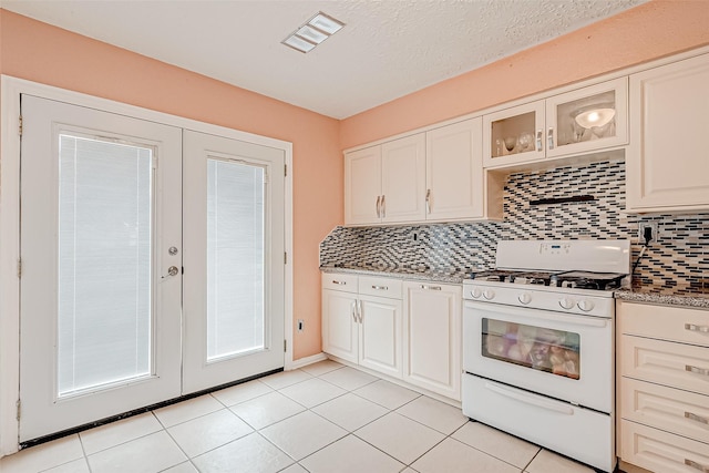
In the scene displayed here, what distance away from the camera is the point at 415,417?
2359 millimetres

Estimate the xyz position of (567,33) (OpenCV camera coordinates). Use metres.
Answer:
(1.34, -1.27, 2.15)

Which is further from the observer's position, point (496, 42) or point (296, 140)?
point (296, 140)

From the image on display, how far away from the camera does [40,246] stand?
203cm

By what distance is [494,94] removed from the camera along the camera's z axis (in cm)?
248

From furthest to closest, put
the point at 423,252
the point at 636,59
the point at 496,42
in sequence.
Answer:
1. the point at 423,252
2. the point at 496,42
3. the point at 636,59

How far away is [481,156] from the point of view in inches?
99.9

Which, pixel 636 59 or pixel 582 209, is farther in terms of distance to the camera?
pixel 582 209

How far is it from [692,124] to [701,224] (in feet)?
1.95

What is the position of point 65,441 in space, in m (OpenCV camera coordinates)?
(-1.73, 1.23, 2.06)

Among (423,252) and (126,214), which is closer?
(126,214)

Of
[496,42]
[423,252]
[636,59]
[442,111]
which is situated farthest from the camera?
[423,252]

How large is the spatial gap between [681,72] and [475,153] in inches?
44.8

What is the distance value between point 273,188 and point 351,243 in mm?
1131

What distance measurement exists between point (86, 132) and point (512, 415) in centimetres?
320

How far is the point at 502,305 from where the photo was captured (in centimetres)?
214

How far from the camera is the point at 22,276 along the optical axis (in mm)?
1981

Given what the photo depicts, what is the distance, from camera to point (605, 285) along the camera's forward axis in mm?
1816

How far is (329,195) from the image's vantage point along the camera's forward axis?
360 cm

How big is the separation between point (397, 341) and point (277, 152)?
1979 mm

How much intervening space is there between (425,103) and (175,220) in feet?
7.30

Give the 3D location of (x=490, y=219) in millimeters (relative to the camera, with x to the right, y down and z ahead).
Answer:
(1028, -126, 2600)

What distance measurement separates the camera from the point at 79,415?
2152 millimetres
